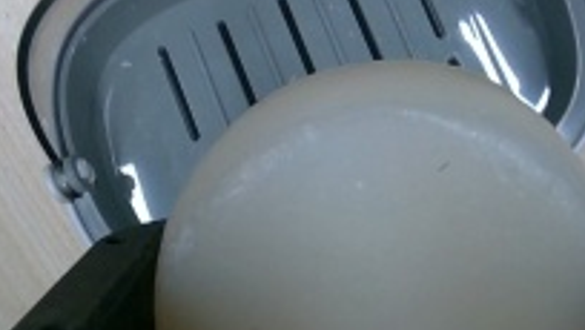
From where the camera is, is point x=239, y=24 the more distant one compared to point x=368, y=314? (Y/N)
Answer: Y.
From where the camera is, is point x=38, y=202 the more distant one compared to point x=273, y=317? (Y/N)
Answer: Y.
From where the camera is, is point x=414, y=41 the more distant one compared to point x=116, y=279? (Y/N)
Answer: Y.
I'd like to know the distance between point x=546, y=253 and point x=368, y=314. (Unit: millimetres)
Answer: About 23mm.
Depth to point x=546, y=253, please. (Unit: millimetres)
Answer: About 74mm.
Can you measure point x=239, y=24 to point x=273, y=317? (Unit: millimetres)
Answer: About 115mm.
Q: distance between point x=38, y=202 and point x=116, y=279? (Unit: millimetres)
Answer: About 130mm.
